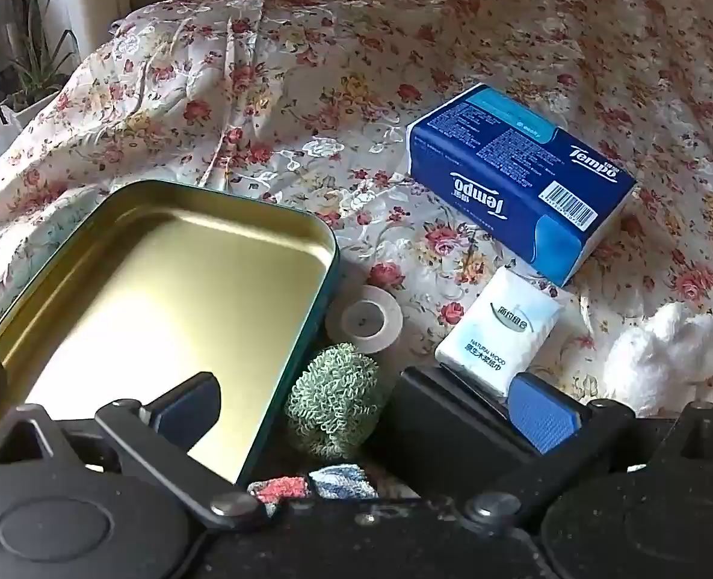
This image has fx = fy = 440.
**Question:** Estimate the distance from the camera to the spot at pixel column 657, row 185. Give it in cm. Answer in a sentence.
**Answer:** It's 36.5 cm away.

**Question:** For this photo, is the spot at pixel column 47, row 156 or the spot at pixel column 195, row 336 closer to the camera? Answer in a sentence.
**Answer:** The spot at pixel column 195, row 336 sits closer.

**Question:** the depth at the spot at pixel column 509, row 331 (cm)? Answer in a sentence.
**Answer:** Its depth is about 26.1 cm.

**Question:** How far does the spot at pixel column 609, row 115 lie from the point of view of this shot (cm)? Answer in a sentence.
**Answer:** I'd say 44.3 cm.

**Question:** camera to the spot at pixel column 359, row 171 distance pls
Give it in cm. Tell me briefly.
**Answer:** Around 37.1 cm.

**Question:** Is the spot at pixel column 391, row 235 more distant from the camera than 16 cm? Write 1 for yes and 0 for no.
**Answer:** 1

